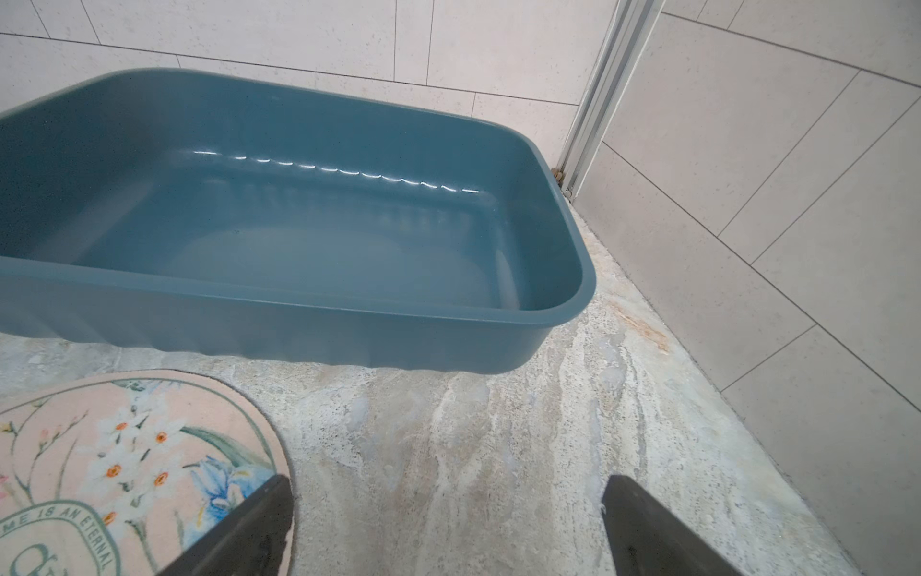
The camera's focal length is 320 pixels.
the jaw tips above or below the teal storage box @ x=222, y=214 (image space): below
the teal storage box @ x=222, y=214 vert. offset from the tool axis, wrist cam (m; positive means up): +0.027
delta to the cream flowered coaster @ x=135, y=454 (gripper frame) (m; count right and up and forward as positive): [-0.150, -0.042, +0.043]
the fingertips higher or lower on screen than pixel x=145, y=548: higher
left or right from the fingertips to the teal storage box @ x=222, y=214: left
